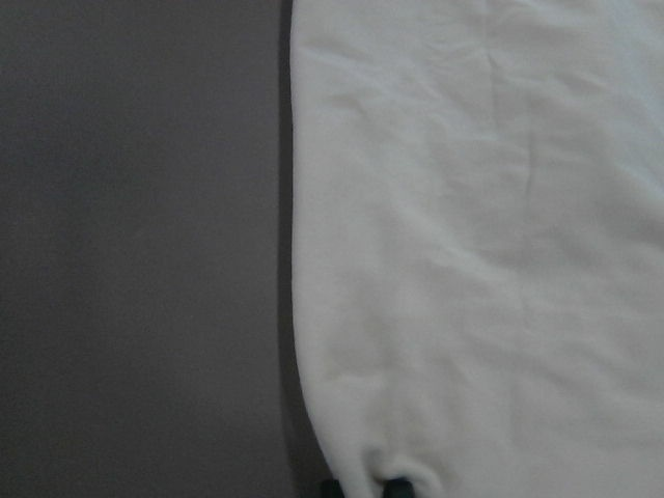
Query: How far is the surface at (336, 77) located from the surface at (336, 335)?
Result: Around 10.0 centimetres.
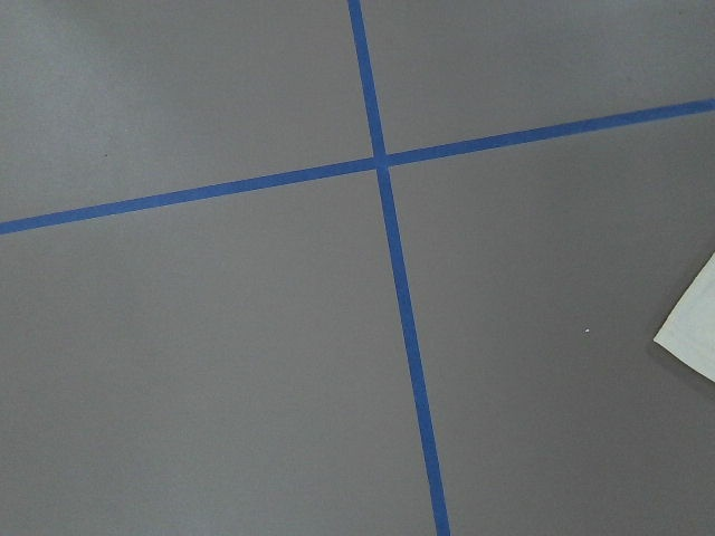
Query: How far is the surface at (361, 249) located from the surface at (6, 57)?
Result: Around 35.9 centimetres.
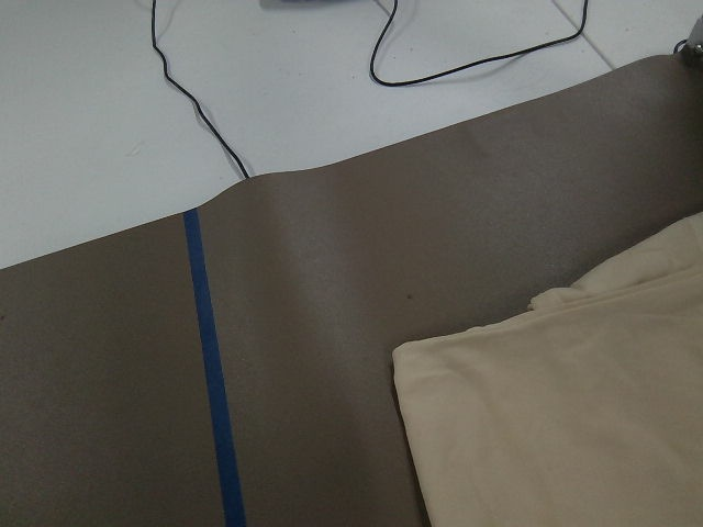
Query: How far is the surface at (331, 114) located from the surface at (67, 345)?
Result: Around 33.6 centimetres.
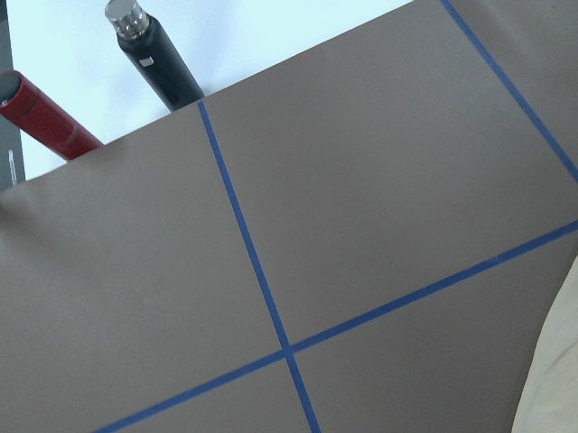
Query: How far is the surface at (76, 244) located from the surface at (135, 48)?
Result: Around 30.2 centimetres.
